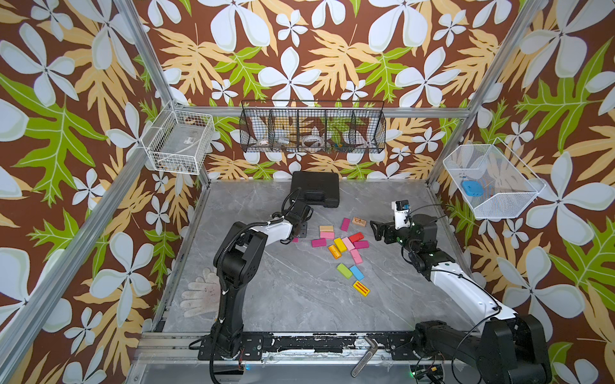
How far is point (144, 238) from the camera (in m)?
0.799
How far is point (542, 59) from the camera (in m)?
0.674
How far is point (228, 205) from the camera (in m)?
1.132
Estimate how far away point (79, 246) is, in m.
0.527
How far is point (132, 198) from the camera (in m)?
0.734
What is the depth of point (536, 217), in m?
0.687
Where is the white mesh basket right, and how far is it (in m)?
(495, 184), 0.829 m
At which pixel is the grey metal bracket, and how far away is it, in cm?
(363, 361), 72.6 cm
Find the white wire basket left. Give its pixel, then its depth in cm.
(177, 141), 85.7 cm
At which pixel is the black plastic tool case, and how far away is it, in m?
(307, 188), 1.139 m
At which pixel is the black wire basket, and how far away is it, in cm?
(271, 126), 98.8 cm
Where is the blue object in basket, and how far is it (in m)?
(472, 188), 0.836 m
